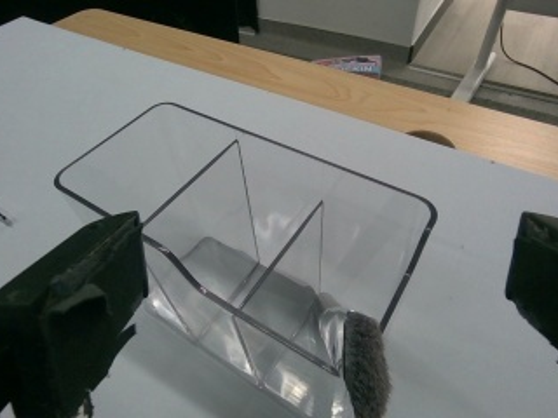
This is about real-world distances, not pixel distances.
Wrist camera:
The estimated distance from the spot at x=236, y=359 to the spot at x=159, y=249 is 0.08 m.
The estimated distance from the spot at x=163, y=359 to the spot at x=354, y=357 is 0.15 m.
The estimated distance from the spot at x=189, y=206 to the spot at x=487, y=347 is 0.16 m.
